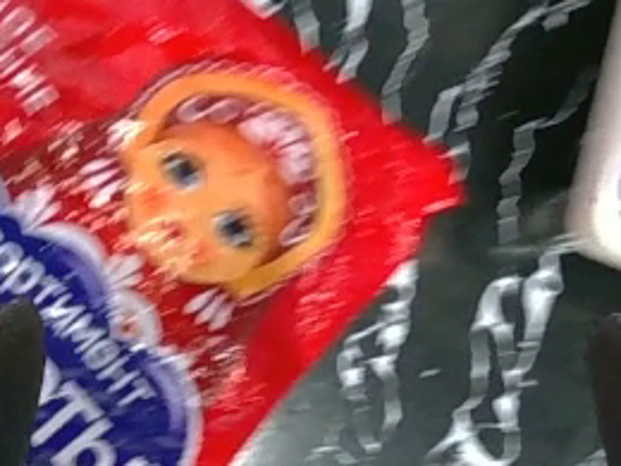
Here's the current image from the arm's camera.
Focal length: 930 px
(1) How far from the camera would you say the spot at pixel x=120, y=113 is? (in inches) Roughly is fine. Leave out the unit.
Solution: 10
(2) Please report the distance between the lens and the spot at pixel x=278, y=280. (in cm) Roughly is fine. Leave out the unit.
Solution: 27
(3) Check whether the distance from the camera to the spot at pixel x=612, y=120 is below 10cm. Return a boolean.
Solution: false
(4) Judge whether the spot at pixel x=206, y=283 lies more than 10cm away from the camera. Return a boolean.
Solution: true
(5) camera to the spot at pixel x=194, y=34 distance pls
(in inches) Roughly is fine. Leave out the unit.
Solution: 11
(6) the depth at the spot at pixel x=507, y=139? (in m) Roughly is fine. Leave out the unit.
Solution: 0.35
